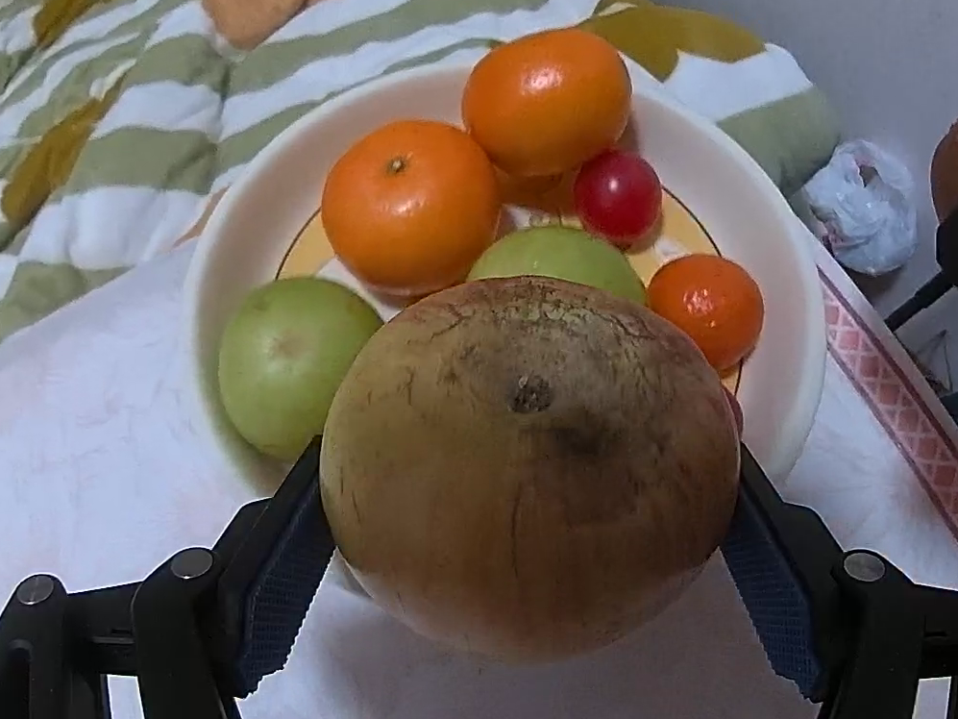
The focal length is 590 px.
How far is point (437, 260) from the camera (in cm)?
17.5
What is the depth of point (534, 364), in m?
0.086
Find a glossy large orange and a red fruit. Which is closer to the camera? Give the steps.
Glossy large orange: pixel (409, 201), depth ≈ 16.8 cm
Red fruit: pixel (618, 192), depth ≈ 19.8 cm
Compare the depths: 16.8 < 19.8
Answer: glossy large orange
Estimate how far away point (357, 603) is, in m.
0.149
